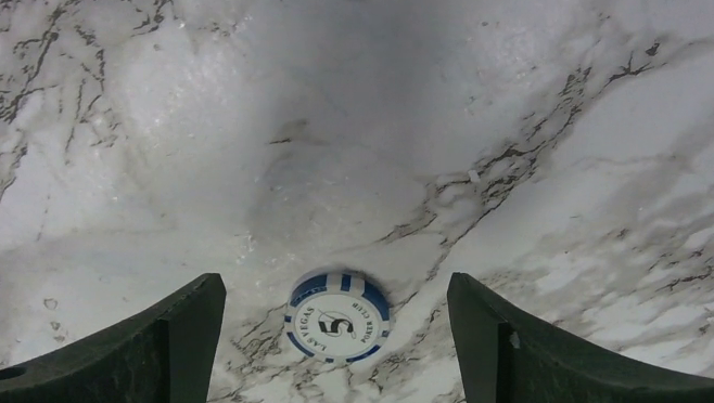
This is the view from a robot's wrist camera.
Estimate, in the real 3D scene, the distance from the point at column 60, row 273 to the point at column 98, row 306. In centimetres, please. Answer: 1.9
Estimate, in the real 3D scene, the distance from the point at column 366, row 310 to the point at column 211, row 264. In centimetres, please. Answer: 6.0
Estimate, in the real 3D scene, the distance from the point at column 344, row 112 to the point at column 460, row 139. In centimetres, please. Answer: 3.7
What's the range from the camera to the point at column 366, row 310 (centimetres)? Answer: 17.2
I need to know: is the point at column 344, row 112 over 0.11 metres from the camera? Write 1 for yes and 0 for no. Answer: 1
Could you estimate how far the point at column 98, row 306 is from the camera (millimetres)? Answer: 183
